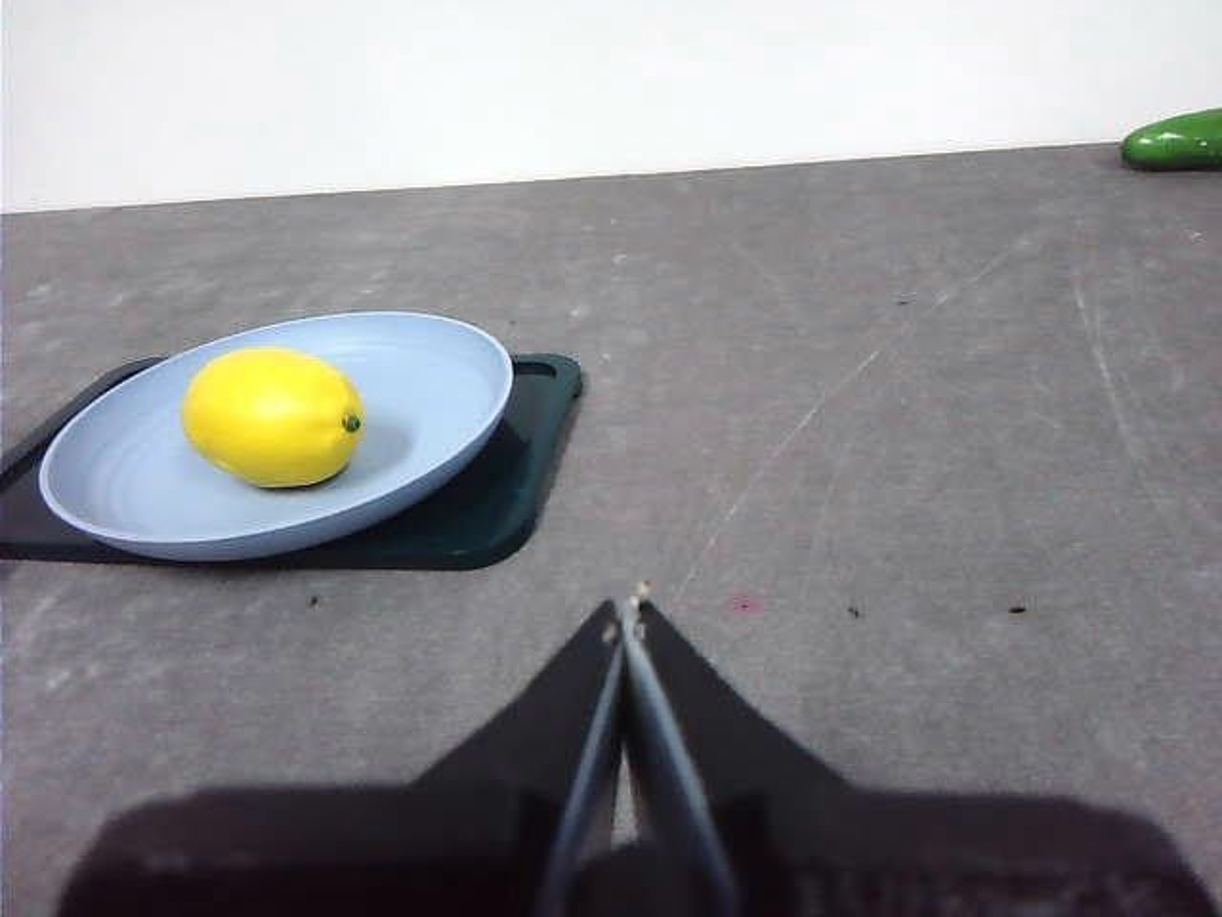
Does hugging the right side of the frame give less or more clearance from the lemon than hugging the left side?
more
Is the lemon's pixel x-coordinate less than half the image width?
yes
